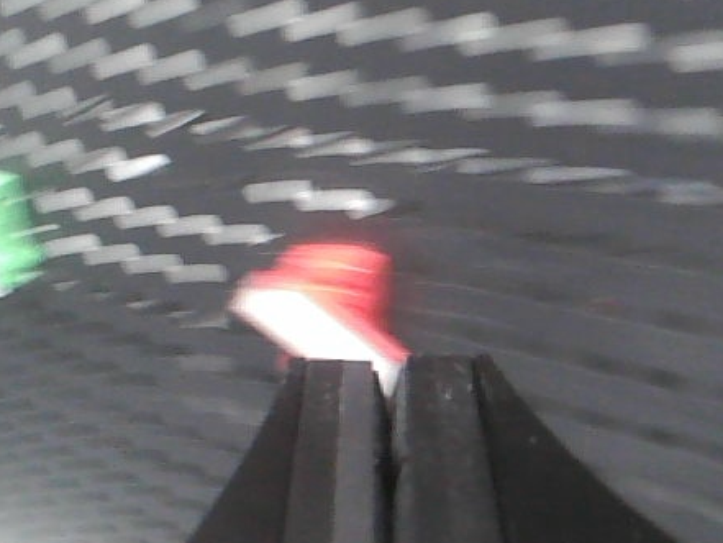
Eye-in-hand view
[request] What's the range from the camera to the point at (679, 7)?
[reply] I'd say 168 millimeters.
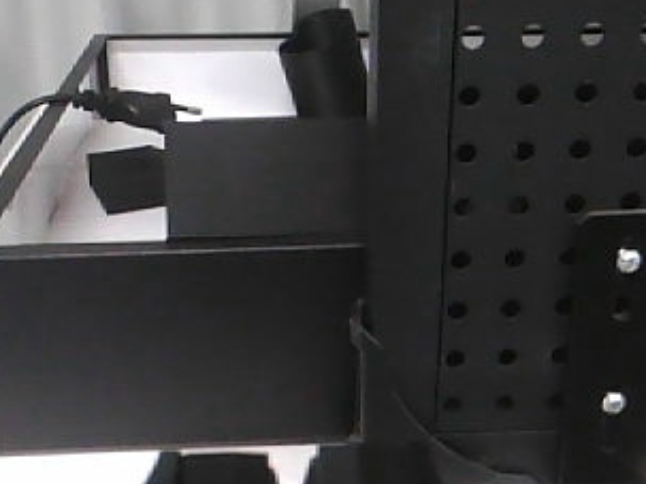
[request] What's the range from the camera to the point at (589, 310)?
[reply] I'd say 311 millimeters.
